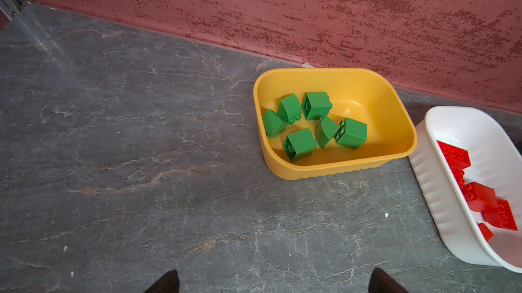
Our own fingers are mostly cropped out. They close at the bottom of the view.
- Tell me the horizontal and vertical moves to align the end effector with the yellow tub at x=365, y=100.
(A) right: 0.181 m; up: 0.033 m (B) left: 0.181 m; up: 0.033 m (C) right: 0.181 m; down: 0.033 m (D) left: 0.181 m; down: 0.033 m
- A
- how far is the small red lego at x=499, y=217 in front of gripper along the direction its pointing
(A) 0.184 m (B) 0.076 m (C) 0.287 m (D) 0.118 m
- A
- Could you tell me how far to the left or right the small red lego at x=499, y=217 is from the fingers?
(A) left: 0.371 m (B) right: 0.371 m
- B
- How far must the jaws travel forward to reach the level of the yellow tub?
(A) 0.625 m (B) 0.327 m
- B
